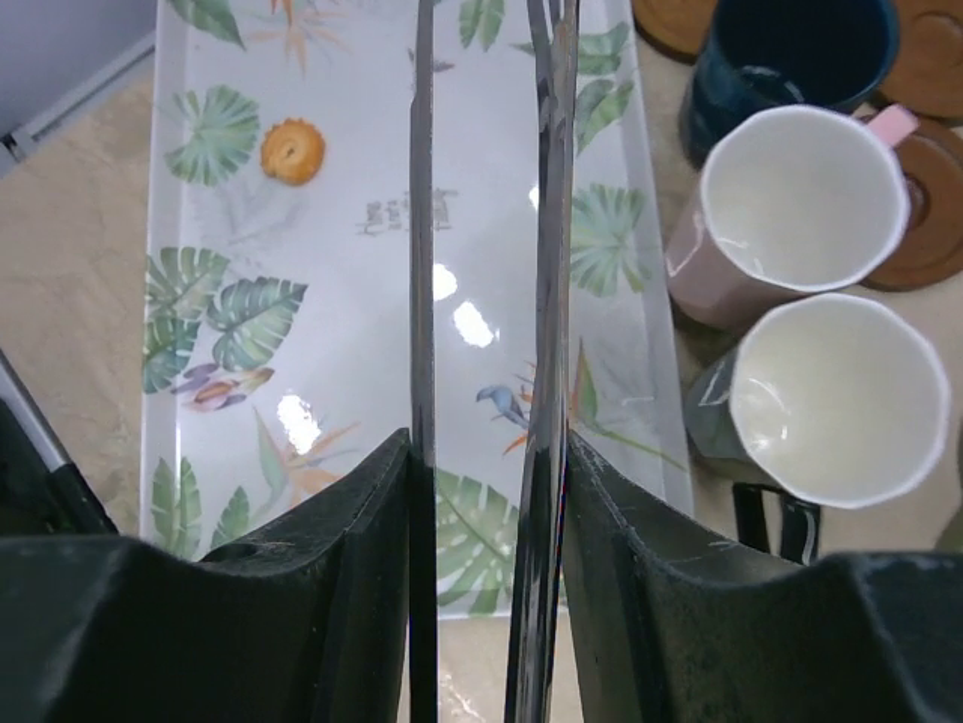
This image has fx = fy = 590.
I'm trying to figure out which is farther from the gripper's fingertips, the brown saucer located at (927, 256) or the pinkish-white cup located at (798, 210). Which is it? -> the brown saucer
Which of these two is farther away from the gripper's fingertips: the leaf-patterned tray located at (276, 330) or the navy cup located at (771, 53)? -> the navy cup
